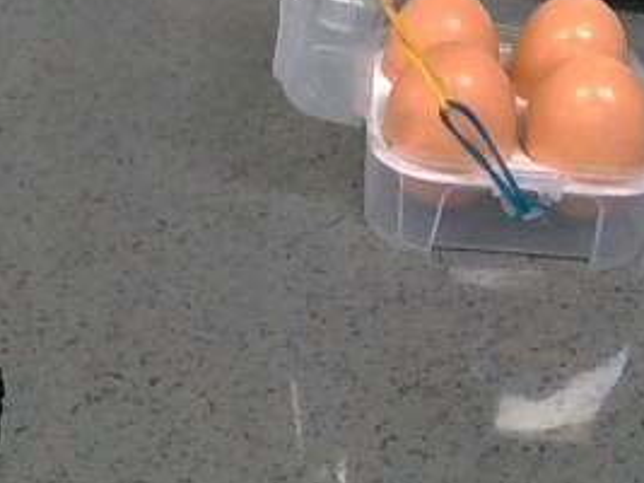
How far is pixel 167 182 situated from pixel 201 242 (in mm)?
39

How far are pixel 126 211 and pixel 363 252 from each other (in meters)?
0.082

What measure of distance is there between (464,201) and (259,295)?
71 millimetres

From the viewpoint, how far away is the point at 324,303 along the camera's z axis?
0.296m

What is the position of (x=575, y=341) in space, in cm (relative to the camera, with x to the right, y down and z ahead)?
(7.5, 2.9, 28.9)

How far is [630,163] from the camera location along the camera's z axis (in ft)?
0.986

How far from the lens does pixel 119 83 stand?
402 millimetres

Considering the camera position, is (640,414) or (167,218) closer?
(640,414)

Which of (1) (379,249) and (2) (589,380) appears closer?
(2) (589,380)

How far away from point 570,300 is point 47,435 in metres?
0.161

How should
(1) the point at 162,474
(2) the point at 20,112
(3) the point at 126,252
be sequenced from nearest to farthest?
(1) the point at 162,474
(3) the point at 126,252
(2) the point at 20,112

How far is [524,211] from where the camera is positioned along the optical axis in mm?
299

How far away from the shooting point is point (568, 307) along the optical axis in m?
0.302

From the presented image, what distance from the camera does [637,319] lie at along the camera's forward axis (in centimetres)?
29.9

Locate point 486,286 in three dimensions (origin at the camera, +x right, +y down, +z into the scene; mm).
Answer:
(52, 14, 307)

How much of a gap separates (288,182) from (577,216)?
10.3 cm

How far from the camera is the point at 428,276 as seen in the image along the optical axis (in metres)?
0.310

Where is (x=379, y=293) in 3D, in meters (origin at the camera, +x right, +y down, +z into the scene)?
(0.018, 0.016, 0.302)

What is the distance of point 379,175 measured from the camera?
31.2 cm

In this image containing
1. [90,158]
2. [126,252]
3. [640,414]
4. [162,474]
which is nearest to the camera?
[162,474]

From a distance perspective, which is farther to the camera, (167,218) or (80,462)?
(167,218)

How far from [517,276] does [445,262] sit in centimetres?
2.3

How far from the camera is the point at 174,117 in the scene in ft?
1.252
